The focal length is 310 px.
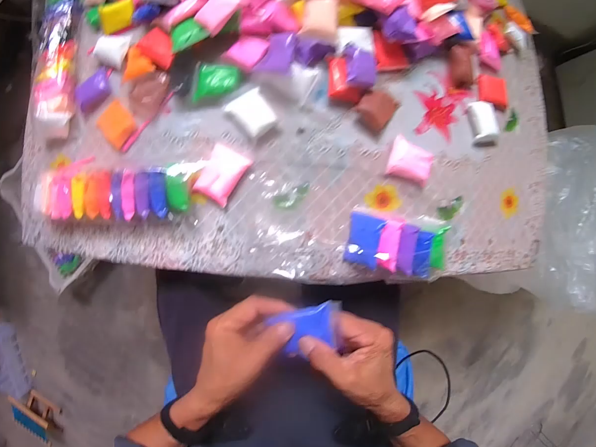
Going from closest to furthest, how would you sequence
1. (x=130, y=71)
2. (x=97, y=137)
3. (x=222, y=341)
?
(x=222, y=341) → (x=130, y=71) → (x=97, y=137)

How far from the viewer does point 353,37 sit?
34.3cm

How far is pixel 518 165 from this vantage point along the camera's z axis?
0.406 meters

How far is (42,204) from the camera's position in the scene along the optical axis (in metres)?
0.318

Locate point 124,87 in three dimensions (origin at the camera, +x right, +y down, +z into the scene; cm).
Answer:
(-24.9, -19.0, 35.3)

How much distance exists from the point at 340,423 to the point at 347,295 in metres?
0.227

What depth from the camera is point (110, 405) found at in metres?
0.996

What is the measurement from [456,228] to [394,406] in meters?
0.266

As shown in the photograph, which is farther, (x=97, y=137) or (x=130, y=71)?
(x=97, y=137)

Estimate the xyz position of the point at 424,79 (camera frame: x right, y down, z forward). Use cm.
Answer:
(18.7, -20.4, 37.9)

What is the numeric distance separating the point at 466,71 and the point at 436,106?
84 millimetres

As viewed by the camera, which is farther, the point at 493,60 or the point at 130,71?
the point at 493,60

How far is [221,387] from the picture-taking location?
0.833ft

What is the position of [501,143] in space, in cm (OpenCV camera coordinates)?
(33.0, -11.9, 39.7)

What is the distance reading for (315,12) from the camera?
313 mm

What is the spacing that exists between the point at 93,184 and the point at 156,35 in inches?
8.55

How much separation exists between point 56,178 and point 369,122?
0.430m

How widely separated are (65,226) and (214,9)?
38.3 centimetres

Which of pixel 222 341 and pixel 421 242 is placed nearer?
pixel 222 341

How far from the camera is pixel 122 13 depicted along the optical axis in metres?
0.310

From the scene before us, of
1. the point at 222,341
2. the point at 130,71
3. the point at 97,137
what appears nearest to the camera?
the point at 222,341

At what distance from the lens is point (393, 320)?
50.3 centimetres

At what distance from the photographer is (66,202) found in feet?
1.069
